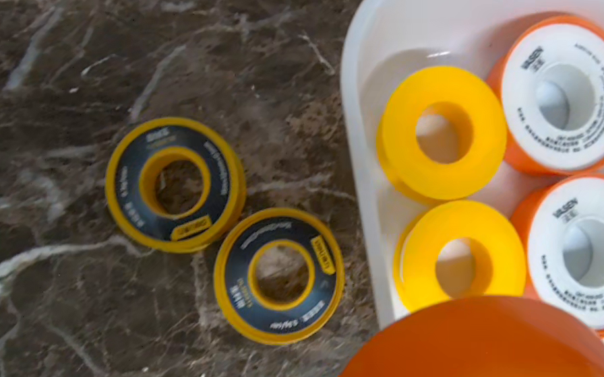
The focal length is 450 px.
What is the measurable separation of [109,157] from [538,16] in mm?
210

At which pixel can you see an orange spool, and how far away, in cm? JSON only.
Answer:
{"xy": [479, 363], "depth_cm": 7.1}

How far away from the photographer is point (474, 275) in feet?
0.69

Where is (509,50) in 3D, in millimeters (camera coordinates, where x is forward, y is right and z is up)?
(202, 99, 61)

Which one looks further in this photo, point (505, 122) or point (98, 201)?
point (98, 201)

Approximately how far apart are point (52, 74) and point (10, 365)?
0.12m

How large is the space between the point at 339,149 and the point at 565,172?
0.360ft

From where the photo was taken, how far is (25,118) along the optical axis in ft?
0.76

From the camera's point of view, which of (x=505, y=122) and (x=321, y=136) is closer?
(x=505, y=122)

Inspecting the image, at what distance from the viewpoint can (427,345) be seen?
0.264 ft

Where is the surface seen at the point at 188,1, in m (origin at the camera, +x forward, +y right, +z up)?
(0.236, -0.052, 0.084)

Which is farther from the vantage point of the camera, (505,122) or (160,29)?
(160,29)

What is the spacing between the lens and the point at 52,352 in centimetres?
22.0

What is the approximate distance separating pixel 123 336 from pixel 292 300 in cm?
7.9

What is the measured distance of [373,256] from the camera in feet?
0.51

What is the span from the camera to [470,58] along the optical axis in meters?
0.23

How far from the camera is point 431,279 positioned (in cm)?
19.1

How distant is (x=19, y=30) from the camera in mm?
235
